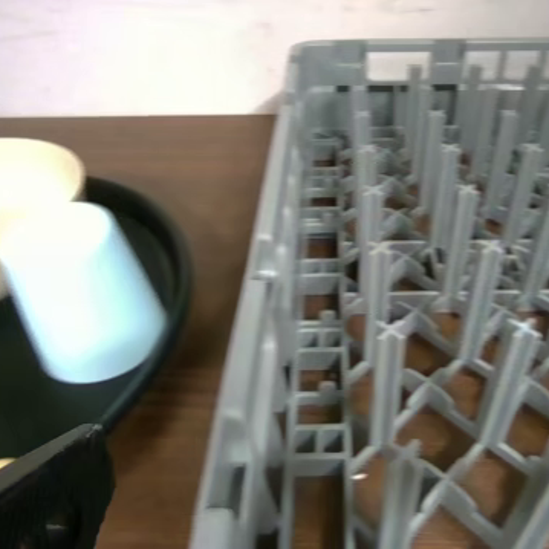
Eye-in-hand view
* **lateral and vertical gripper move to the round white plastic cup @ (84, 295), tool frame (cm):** left: 13.5 / down: 4.8
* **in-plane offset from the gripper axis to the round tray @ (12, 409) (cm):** left: 18.4 / down: 11.3
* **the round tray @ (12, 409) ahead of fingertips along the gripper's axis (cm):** 14.5
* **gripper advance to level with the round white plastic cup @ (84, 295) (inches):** 6.2
